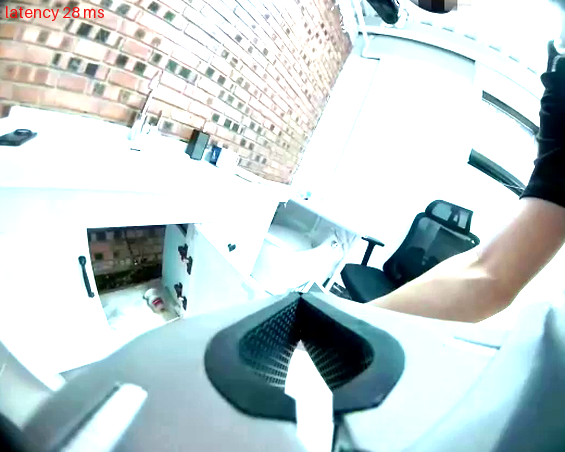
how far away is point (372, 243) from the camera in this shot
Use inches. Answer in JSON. {"answer_in": 41.8}
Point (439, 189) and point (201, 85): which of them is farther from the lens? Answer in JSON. {"answer": "point (439, 189)"}
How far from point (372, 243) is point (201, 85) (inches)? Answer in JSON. {"answer_in": 53.9}
